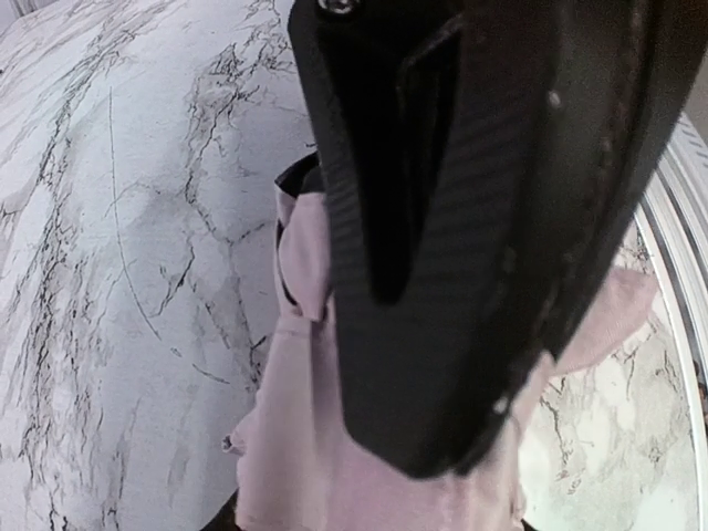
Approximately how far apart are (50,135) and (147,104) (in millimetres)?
75

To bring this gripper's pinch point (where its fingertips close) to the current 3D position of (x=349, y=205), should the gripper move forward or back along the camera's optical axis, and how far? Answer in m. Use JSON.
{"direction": "back", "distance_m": 0.048}

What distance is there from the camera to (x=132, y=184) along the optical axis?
0.478ft

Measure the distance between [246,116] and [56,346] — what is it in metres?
0.13

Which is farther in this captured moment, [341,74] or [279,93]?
[279,93]

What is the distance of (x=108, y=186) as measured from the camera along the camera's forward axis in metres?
0.15

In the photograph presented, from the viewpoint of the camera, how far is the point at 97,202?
14.1 cm

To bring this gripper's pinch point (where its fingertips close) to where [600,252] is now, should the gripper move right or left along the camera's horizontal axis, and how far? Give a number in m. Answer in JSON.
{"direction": "right", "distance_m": 0.021}

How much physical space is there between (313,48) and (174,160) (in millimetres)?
126

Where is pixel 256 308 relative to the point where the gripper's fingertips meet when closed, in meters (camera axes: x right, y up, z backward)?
(-0.036, 0.042, -0.028)

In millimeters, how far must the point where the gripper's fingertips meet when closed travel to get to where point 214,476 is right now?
46

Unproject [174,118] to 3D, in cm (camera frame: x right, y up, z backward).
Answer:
(-9.7, 8.0, -16.6)

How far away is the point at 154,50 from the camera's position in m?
0.21

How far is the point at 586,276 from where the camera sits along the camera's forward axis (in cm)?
2.9

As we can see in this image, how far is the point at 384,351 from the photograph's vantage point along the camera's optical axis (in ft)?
0.12

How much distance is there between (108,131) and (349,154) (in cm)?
19.2

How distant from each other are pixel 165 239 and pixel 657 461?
206mm

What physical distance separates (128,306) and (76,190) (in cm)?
8.1

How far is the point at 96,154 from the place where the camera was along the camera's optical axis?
0.16 metres

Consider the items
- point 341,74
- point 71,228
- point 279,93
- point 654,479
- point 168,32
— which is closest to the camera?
point 341,74

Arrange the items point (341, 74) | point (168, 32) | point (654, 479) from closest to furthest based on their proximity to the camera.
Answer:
1. point (341, 74)
2. point (654, 479)
3. point (168, 32)

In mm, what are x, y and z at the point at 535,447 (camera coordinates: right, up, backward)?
(55, -55, -100)

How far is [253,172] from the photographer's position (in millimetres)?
148

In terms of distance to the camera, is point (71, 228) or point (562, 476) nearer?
point (562, 476)

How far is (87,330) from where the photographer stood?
0.373 ft

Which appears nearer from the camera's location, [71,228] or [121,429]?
[121,429]

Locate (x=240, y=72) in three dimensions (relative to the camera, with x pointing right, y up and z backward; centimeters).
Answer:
(-6.9, 11.4, -18.5)
